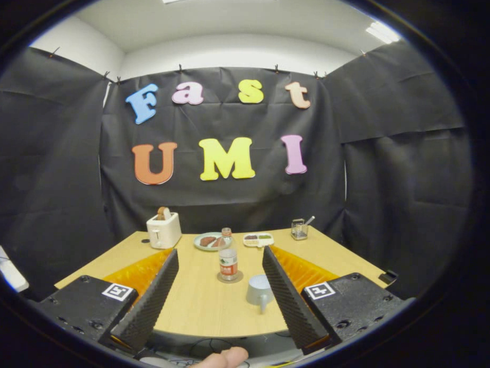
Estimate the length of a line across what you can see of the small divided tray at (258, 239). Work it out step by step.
True size ~ 16.1 cm
Opposite edges: (242, 239), (274, 239)
Size in the image = 274 - 242 = 32 px
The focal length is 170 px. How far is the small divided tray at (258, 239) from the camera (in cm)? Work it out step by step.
Depth = focal length * true size / size in the image = 170 * 16.1 / 32 = 85.5 cm
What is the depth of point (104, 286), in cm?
6.2
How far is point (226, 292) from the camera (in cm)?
43.3
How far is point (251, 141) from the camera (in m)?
1.119
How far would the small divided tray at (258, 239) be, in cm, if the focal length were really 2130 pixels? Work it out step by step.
Depth = focal length * true size / size in the image = 2130 * 16.1 / 32 = 1071.7 cm
